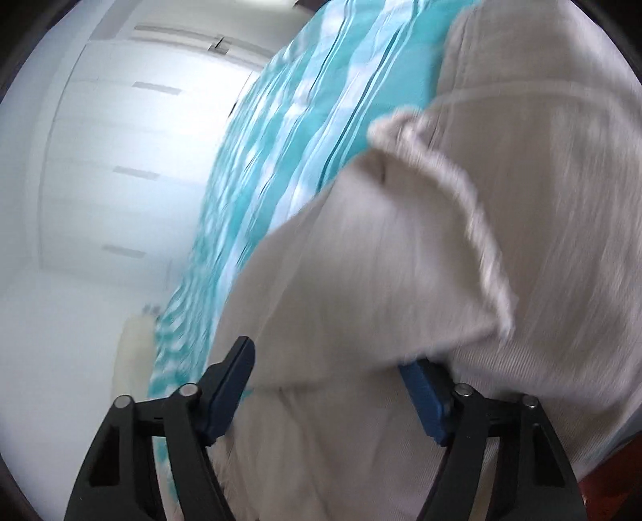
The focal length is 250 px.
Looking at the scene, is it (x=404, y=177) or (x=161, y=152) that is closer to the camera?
(x=404, y=177)

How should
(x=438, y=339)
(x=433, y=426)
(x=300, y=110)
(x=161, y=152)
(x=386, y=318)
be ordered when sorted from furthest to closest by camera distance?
(x=161, y=152)
(x=300, y=110)
(x=386, y=318)
(x=438, y=339)
(x=433, y=426)

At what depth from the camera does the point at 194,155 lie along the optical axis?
1745mm

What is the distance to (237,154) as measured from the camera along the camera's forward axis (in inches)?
24.70

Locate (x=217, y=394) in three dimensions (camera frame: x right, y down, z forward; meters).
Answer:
(-0.037, 0.041, 0.073)

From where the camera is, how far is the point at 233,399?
0.267 ft

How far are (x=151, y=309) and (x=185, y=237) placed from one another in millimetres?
765

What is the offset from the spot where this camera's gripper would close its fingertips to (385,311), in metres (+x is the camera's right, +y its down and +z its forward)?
(0.028, -0.019, -0.015)

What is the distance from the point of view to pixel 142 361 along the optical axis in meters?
1.233

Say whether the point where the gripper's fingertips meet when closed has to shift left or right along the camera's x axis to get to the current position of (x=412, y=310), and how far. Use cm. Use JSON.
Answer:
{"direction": "right", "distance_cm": 3.7}

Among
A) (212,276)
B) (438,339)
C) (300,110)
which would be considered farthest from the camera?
(212,276)

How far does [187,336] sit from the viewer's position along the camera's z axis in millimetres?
1051

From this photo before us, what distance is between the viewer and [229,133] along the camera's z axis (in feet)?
3.313

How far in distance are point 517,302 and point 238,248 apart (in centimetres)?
41.4

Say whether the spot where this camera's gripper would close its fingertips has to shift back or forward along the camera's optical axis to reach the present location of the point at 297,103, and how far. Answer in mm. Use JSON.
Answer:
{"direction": "forward", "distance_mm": 176}

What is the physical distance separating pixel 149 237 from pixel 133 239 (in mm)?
188

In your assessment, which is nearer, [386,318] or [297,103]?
[386,318]

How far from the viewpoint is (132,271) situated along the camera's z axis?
6.419ft

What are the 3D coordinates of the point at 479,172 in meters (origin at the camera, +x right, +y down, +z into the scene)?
(0.070, -0.047, 0.089)

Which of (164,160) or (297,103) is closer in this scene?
(297,103)

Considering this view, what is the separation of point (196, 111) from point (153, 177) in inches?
27.05

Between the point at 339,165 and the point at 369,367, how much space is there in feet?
0.513

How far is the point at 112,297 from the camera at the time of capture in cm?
178.7

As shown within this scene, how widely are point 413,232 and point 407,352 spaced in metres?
0.056

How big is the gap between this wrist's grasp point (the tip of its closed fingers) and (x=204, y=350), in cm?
61.5

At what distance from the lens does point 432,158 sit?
0.105 m

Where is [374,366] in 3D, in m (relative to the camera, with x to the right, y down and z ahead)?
(0.024, 0.044, 0.114)
